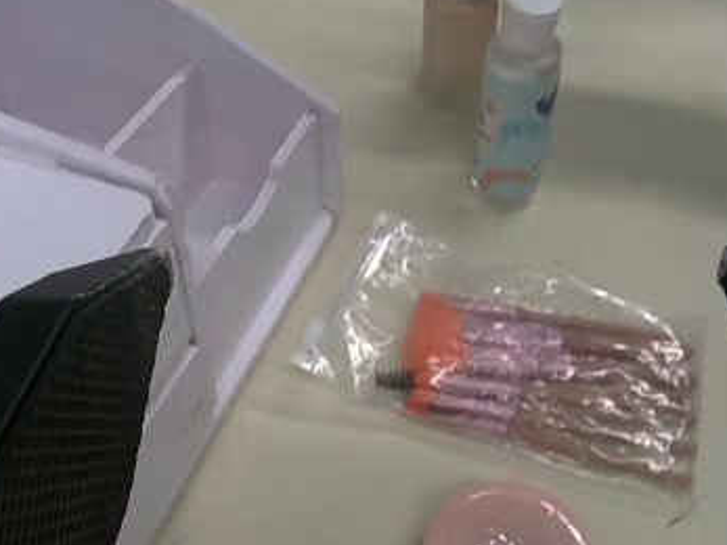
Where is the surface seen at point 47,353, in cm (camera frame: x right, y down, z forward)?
(-2.6, 0.7, 7.0)

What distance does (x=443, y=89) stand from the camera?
1.399ft

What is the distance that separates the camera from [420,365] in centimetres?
32.3

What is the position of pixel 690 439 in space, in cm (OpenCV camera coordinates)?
(11.6, 5.9, 30.0)

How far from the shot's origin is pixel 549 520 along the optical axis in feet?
0.912

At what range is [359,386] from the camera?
12.56 inches

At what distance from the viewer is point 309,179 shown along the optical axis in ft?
1.069

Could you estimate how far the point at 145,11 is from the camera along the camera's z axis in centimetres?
31.0

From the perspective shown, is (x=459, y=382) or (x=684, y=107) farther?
(x=684, y=107)

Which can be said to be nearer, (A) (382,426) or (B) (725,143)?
(A) (382,426)

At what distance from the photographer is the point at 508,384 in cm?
31.6

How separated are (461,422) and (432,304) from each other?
5.5 cm

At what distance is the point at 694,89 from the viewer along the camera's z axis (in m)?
0.437

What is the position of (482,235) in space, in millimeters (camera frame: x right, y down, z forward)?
(52, -17, 368)

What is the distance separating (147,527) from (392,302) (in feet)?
0.431

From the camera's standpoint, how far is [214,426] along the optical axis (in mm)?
294

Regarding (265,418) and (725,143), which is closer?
(265,418)

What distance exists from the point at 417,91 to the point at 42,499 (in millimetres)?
389

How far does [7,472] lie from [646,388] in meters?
0.285

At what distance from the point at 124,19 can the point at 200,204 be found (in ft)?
0.273

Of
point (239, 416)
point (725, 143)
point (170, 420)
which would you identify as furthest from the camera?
point (725, 143)

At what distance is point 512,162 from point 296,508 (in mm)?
170

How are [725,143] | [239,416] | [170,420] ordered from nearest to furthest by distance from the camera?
[170,420] → [239,416] → [725,143]
